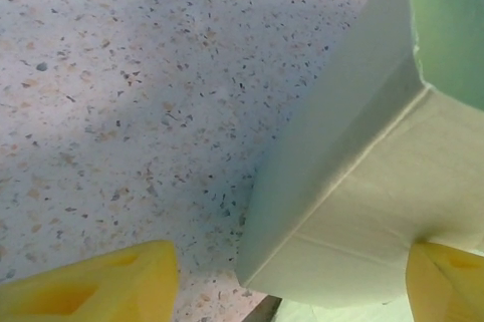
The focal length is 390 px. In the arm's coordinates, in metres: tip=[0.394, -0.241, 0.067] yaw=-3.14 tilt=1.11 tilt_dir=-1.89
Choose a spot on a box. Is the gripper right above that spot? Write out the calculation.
Box: pixel (369, 205)
Spot straight below the gripper: (207, 288)
Gap right in the picture ≈ 0.004 m
Gap up in the picture ≈ 0.008 m
Picture right, in the arm's axes = (cos(yaw), sin(yaw)) = (cos(-3.14), sin(-3.14)) = (-1.000, -0.002)
Picture up, in the arm's axes = (-sin(yaw), cos(yaw)) = (0.002, -1.000)
Move = gap right * picture right + gap up * picture up = 0.004 * (-1.000, -0.002) + 0.008 * (0.002, -1.000) = (-0.004, -0.008) m
Goal = tip + move = (0.394, -0.241) + (-0.004, -0.008) = (0.390, -0.249) m
Length of the move = sqrt((-0.004)^2 + (-0.008)^2) = 0.009 m
Lined up (within 0.02 m)? 0.009 < 0.02, so yes
